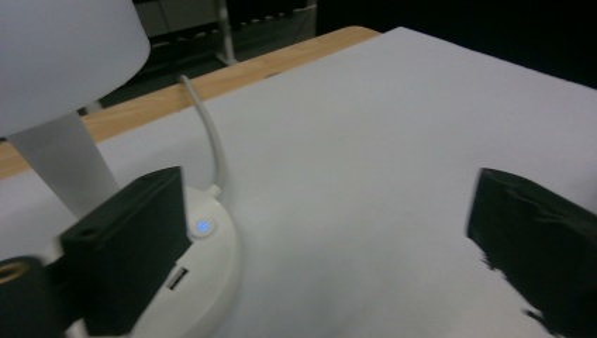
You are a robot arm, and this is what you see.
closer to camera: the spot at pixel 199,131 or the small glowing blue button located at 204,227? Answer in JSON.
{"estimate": "small glowing blue button located at 204,227"}
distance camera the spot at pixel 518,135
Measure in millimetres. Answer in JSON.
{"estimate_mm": 303}
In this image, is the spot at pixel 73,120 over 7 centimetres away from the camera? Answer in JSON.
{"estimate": true}
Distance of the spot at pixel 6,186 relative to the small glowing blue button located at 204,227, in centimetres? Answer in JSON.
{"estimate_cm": 20.3}
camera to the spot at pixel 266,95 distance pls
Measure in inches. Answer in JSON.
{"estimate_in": 14.2}
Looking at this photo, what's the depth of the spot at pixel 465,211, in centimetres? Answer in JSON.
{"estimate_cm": 23.5}
